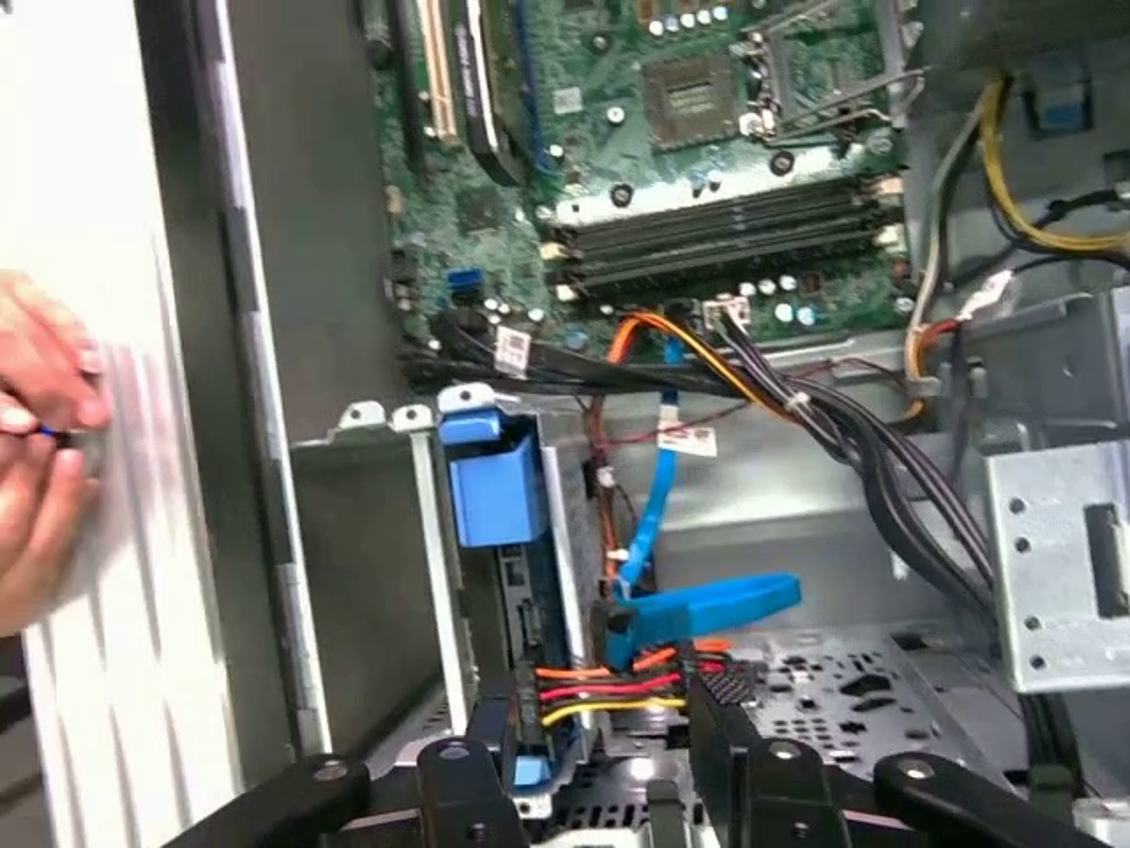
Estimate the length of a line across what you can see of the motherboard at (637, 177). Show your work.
Physical size ≈ 24.4 cm
Endpoints: (385, 177), (899, 177)
Size in pixels = 899 - 385 = 514 px
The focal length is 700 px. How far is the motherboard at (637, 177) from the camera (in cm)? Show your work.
Distance from the camera = focal length × physical size / size in pixels = 700 × 24.4 / 514 = 33.2 cm
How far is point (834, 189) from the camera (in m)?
0.31
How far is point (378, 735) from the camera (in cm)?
27.1
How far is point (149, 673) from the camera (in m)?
0.42
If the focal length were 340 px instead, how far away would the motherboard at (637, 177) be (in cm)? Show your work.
Distance from the camera = focal length × physical size / size in pixels = 340 × 24.4 / 514 = 16.1 cm
